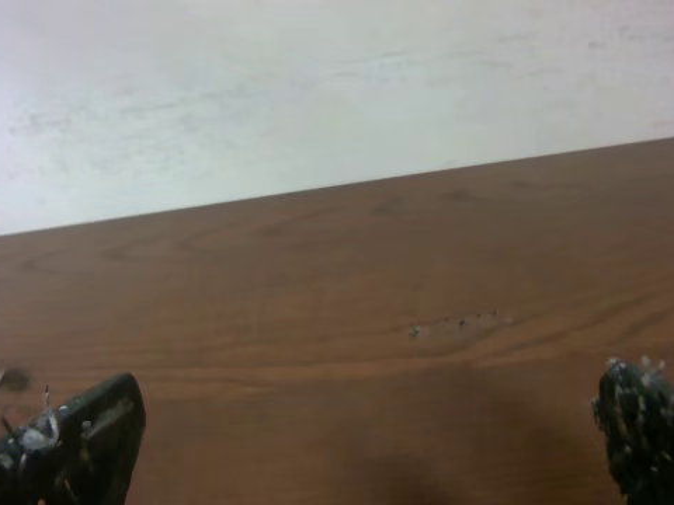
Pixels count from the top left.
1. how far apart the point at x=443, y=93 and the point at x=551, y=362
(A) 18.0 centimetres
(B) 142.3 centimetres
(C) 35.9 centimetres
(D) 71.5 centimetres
(C)
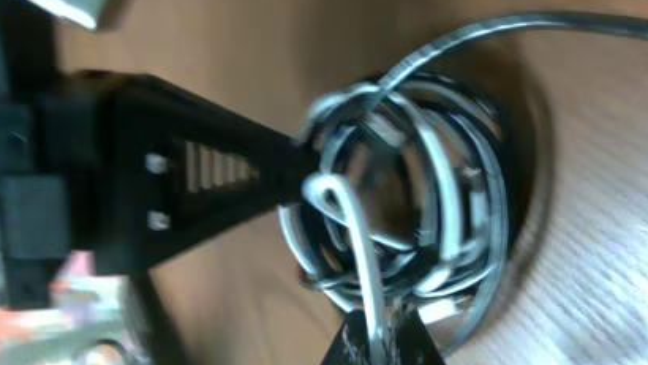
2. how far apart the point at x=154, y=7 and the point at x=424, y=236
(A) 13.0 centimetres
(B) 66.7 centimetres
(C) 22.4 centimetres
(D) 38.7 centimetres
(D)
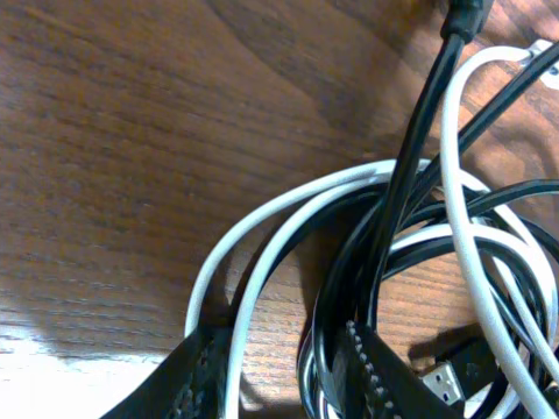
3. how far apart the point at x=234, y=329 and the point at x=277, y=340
1.7 centimetres
